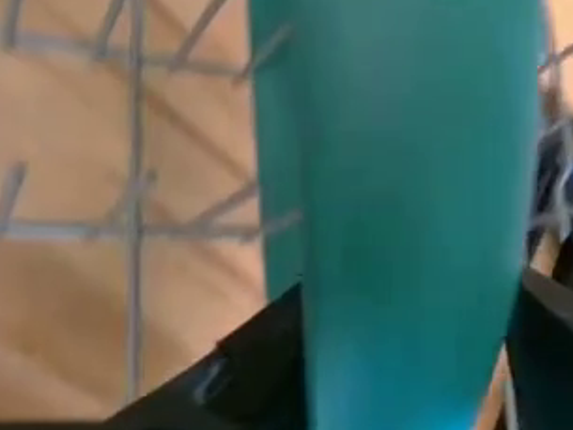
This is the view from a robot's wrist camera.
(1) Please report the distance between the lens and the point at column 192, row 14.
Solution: 351 mm
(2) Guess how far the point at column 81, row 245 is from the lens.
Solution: 299 mm
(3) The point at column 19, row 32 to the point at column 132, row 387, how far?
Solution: 177 mm
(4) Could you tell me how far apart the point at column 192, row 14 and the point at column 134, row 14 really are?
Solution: 33 mm
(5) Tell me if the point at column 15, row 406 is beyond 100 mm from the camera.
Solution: yes
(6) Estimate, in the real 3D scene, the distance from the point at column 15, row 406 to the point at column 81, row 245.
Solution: 73 mm
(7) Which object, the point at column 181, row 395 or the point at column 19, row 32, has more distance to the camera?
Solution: the point at column 19, row 32
